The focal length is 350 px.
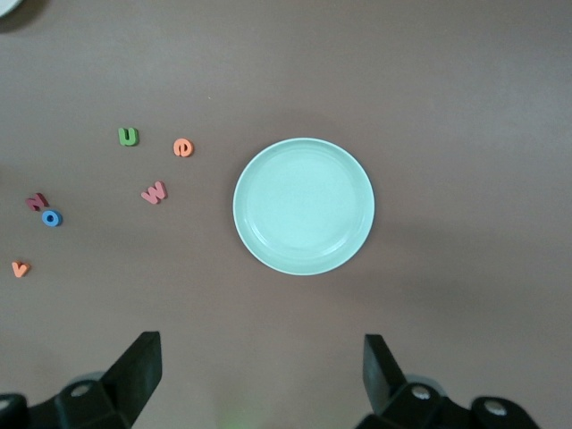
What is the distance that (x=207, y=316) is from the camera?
562mm

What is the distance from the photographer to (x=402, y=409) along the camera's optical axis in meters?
0.10

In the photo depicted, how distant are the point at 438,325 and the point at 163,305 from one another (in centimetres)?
44.5

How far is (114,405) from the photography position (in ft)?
0.37

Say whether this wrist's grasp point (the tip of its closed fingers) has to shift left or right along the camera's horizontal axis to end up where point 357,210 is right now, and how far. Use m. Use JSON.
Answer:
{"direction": "right", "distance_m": 0.110}

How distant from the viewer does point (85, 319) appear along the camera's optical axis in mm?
571

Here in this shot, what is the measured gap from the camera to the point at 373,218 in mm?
488

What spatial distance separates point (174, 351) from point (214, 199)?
0.27 m

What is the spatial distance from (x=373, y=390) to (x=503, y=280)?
1.632ft

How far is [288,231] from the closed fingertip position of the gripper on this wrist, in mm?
357

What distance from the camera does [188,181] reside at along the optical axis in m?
0.51

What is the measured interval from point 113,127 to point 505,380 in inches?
28.94

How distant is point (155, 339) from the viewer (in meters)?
0.14

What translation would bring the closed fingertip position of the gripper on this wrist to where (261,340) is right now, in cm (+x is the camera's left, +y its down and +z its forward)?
(3.3, 14.6, 40.5)

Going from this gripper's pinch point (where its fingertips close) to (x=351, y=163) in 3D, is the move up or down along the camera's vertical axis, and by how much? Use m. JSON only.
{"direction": "up", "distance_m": 0.132}

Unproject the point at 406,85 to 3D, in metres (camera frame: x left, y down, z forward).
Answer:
(-0.160, -0.177, 0.467)

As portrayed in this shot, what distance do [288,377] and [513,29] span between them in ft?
2.00

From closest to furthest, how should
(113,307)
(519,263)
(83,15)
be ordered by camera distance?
(83,15)
(519,263)
(113,307)

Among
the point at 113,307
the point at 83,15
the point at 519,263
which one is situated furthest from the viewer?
the point at 113,307

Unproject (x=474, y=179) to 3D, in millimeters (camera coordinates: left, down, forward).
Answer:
(-267, -53, 494)

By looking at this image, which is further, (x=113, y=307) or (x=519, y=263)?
(x=113, y=307)

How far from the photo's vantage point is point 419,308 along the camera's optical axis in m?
0.54

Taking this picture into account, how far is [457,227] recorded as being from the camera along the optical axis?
512 mm

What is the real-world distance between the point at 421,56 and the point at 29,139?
1.865ft

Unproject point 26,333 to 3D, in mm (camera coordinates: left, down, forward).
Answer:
(444, 200, 581)

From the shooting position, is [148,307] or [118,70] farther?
[148,307]
